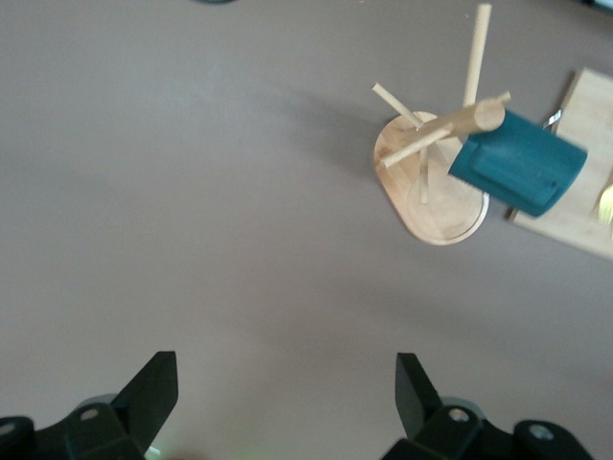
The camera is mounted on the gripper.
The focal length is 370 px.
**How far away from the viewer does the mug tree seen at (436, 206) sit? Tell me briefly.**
Close to 22.9 in.

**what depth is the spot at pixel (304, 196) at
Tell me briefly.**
Looks like 23.3 in.

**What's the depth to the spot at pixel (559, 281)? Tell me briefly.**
That's 23.9 in.

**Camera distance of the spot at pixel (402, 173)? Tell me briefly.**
22.5 in from the camera.

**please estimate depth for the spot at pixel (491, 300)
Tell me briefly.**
Maybe 24.2 in.

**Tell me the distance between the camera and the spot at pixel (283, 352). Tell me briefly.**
Looks like 25.2 in.

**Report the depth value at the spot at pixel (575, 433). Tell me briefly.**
Estimated at 25.9 in.

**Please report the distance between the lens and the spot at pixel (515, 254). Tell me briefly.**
23.7 in or so.

